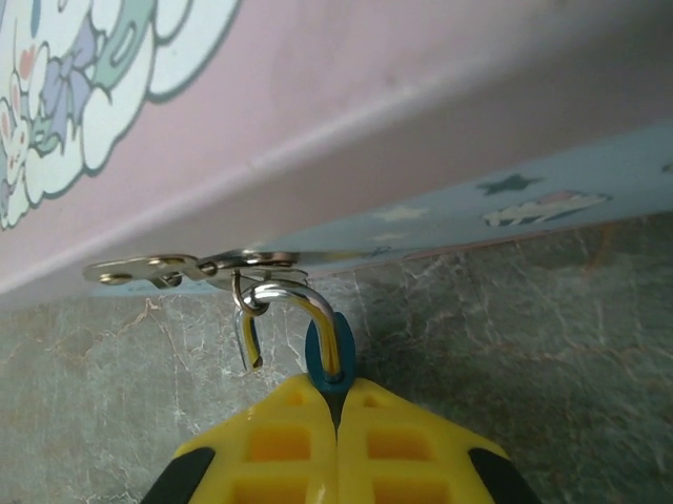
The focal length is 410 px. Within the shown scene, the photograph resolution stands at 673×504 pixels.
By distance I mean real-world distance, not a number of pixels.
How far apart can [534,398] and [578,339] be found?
0.050 feet

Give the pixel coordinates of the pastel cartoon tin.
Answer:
(348, 93)

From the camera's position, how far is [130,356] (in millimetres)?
200

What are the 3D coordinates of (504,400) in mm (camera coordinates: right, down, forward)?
(35, 33, 88)

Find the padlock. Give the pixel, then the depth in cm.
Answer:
(330, 383), 8.7 cm

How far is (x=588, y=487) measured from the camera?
77 mm

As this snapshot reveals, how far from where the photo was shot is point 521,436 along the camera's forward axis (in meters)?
0.085

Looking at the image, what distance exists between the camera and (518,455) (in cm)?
8.5

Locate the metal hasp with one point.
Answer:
(179, 269)

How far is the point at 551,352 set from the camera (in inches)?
3.26

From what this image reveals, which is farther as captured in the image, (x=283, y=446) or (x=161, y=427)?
(x=161, y=427)

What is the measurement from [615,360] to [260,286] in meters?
0.068

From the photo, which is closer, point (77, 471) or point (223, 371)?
point (223, 371)

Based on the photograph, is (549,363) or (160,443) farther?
(160,443)

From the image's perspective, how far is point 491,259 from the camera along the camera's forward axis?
0.302ft

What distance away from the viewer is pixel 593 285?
0.079 m

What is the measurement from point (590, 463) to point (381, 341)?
0.168 ft

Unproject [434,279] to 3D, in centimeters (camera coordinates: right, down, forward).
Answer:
(2.3, 0.8, 10.0)

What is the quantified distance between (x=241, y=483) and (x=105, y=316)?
198mm

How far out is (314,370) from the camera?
0.090 metres
